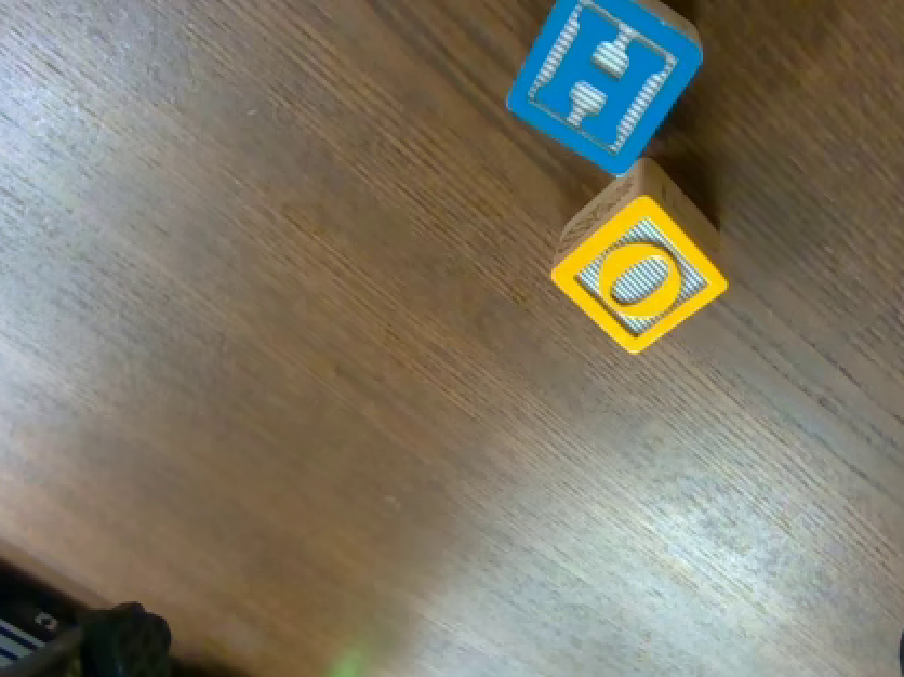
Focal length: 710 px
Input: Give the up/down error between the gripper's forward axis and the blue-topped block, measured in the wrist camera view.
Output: 71 millimeters up
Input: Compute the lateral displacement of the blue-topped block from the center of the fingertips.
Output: 21 millimeters right
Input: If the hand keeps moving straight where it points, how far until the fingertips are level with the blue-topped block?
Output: 81 millimeters
